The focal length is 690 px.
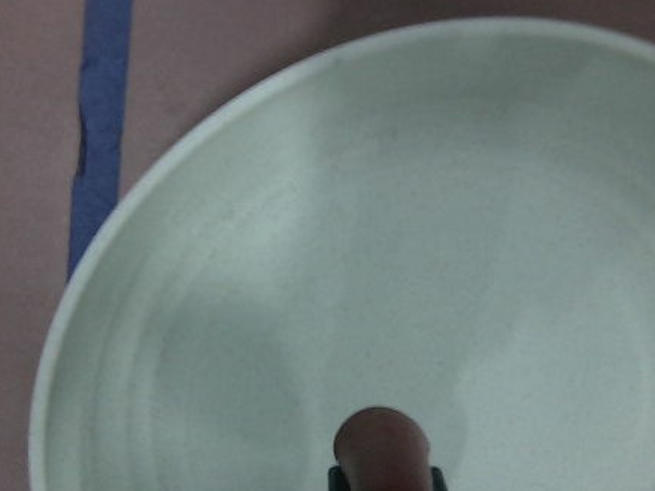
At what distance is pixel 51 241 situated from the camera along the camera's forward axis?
161mm

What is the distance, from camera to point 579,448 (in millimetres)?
186

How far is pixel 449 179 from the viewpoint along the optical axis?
16.3 cm

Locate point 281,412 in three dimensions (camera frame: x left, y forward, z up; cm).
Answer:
(1.2, 17.4, -4.2)

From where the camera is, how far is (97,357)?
0.153 m

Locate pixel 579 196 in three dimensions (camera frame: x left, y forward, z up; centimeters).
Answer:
(-6.1, 16.7, 1.2)

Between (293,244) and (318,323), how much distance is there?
2.1 cm

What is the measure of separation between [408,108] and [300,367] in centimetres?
6.8

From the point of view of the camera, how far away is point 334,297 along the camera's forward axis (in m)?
0.168

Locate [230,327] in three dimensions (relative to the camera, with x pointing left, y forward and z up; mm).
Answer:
(23, 167, -20)

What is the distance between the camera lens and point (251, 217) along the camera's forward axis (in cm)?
15.9

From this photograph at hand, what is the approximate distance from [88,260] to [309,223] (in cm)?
5.1

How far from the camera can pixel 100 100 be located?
154mm

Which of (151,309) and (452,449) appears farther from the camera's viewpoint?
(452,449)

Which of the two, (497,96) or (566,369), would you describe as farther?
(566,369)

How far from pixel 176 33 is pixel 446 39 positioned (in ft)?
0.194

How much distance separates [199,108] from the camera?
157 millimetres

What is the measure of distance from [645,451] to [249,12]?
15.4 cm

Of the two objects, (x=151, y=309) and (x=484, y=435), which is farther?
(x=484, y=435)

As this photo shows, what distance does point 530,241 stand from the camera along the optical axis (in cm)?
17.0
